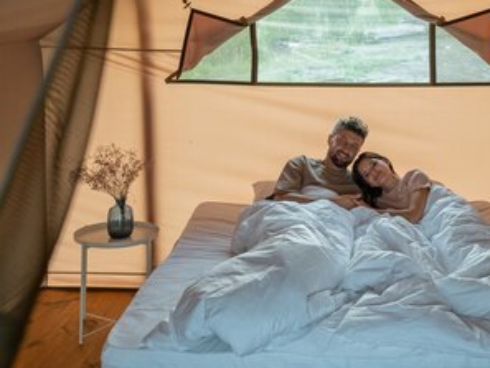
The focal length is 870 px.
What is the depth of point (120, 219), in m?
3.822
